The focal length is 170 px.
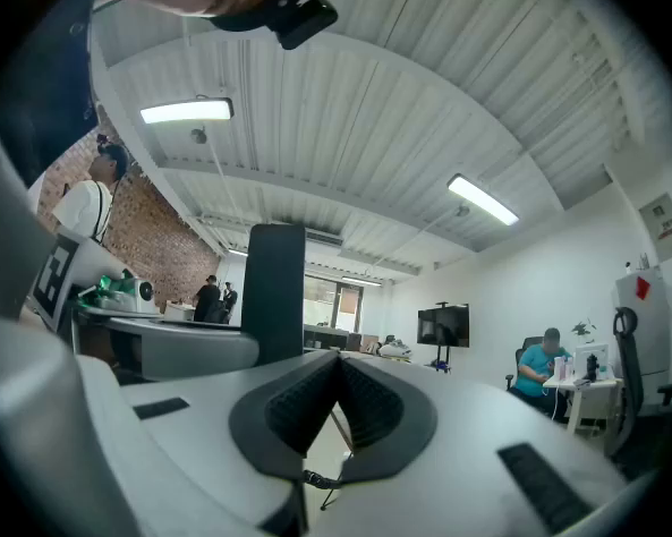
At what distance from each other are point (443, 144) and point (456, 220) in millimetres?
1425

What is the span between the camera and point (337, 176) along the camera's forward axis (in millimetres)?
2156

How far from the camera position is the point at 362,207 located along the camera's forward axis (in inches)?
93.75

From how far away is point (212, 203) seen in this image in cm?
307.2

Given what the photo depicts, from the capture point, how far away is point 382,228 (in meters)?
3.129

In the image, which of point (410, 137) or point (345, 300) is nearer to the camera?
point (410, 137)

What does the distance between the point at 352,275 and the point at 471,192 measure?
4060mm

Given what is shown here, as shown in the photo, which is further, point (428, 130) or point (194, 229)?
point (194, 229)

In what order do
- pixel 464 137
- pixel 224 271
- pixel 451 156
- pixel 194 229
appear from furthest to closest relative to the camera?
pixel 224 271
pixel 194 229
pixel 451 156
pixel 464 137

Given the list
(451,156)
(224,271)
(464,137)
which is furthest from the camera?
(224,271)

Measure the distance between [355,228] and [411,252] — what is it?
1.497 m

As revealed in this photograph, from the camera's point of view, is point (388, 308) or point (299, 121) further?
point (388, 308)

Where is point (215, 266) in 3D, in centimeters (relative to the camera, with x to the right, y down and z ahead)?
(-373.2, -5.1, 469.0)

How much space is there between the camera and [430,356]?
10.997 feet

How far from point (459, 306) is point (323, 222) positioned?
3008 millimetres

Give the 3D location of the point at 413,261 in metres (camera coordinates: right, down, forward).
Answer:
(1.972, -0.188, 4.160)

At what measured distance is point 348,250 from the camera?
425.4 centimetres

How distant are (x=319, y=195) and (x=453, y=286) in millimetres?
3275

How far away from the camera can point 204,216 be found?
3.231 meters

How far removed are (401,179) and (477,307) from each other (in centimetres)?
263.1

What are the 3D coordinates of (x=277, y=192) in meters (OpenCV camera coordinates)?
(-0.977, -1.270, 2.620)

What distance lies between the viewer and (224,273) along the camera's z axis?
4779mm

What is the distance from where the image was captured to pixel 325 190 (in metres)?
2.313
